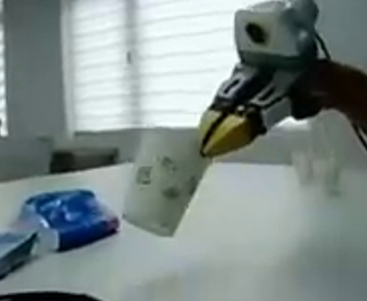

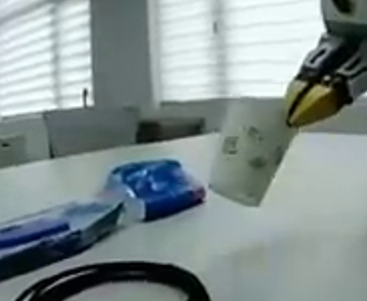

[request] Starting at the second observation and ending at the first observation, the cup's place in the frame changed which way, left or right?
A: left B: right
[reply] A: left
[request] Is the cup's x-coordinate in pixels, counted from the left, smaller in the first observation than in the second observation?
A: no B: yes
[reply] B: yes
